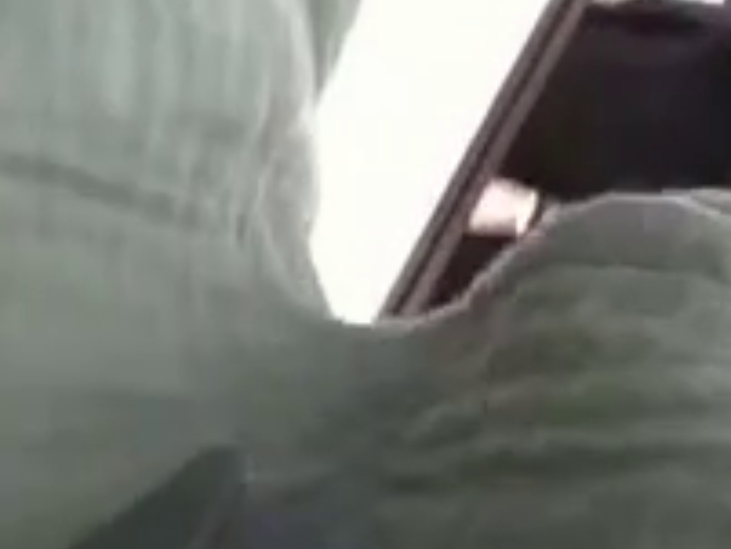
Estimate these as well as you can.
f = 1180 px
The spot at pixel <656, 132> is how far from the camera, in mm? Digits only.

720

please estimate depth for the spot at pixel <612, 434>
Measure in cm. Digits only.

9.2

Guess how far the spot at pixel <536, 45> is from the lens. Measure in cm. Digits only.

33.4

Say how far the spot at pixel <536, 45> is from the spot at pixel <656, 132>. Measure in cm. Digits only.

40.7

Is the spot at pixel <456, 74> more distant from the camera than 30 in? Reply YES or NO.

NO

